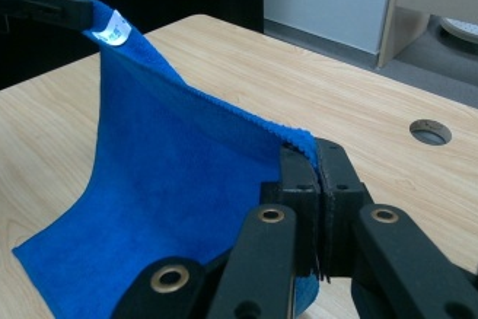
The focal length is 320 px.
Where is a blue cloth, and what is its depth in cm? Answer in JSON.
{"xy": [127, 209], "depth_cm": 30.2}
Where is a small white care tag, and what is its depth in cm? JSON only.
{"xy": [114, 35], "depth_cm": 26.0}
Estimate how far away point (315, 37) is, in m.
1.755
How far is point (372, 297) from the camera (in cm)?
6.6
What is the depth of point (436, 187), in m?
0.330
